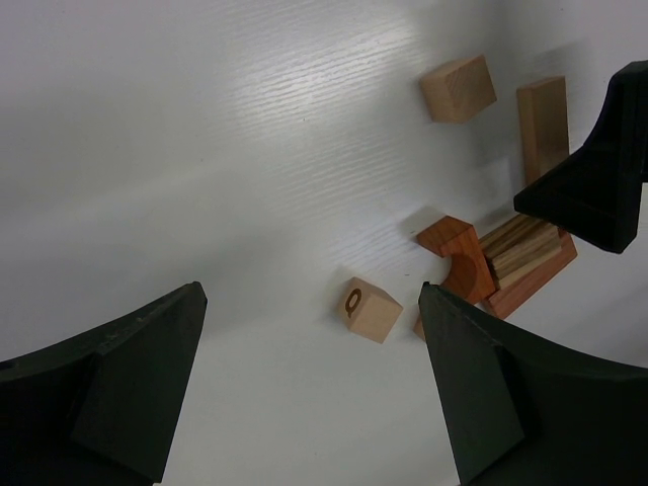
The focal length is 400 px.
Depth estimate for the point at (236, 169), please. It's roughly 23.5 cm from the lens.
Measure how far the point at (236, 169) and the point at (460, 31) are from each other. 17.0 cm
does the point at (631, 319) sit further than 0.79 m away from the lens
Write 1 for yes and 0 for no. 0
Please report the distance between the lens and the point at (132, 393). 9.5 cm from the camera.
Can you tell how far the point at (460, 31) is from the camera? It's roughly 25.5 cm from the lens.
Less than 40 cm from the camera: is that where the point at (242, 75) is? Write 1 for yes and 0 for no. 1
